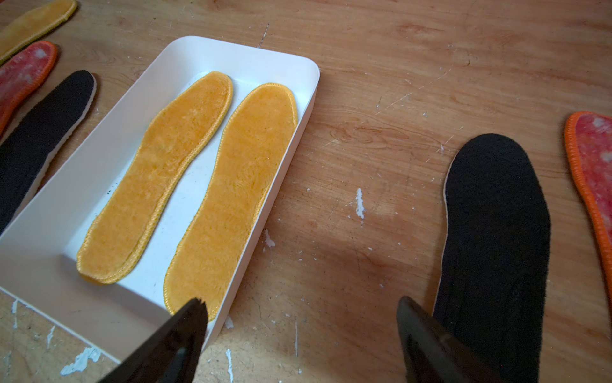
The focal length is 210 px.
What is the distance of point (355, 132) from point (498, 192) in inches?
5.46

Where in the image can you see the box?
(291, 156)

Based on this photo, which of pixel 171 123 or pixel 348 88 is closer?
pixel 171 123

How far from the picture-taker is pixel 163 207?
0.670ft

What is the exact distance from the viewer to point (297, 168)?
221 millimetres

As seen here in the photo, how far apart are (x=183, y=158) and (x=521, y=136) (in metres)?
0.349

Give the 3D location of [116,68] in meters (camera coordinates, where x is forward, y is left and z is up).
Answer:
(0.310, 0.265, 0.159)

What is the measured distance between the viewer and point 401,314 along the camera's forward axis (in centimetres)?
9.4

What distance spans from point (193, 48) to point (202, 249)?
0.226m

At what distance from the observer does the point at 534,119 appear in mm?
227

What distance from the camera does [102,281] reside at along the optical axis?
179 mm

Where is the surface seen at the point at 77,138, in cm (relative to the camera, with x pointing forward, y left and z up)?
(26.0, 27.0, 5.5)

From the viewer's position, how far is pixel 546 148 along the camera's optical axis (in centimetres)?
21.3

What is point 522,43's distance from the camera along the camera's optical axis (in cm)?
27.6

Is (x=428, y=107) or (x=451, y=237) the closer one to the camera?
(x=451, y=237)

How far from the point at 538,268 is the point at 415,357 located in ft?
0.530

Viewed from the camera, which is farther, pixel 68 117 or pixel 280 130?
pixel 68 117

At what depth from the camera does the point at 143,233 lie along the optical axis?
0.193m
